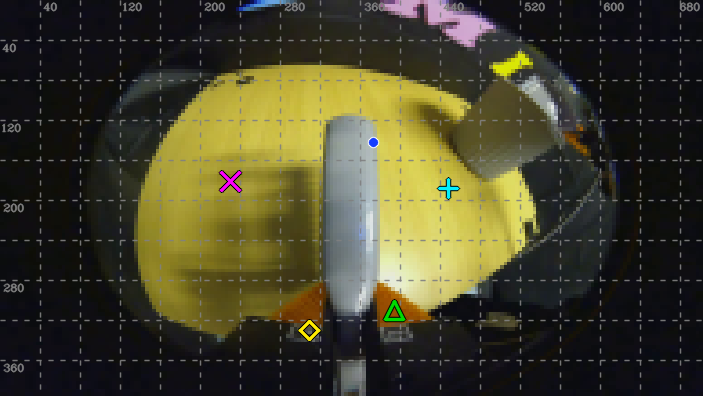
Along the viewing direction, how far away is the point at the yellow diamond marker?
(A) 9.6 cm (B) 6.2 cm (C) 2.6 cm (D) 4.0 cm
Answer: (B) 6.2 cm
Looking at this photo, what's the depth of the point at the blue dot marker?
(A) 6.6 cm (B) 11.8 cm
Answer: (B) 11.8 cm
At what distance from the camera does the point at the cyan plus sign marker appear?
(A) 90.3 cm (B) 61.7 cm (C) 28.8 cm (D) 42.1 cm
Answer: (C) 28.8 cm
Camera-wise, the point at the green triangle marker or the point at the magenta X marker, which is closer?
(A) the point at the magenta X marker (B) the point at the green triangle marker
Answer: (B) the point at the green triangle marker
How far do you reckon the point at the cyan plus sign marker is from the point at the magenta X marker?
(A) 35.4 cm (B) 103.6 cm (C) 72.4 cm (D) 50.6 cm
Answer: (A) 35.4 cm
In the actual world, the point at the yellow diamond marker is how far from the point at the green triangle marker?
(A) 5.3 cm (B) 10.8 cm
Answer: (A) 5.3 cm
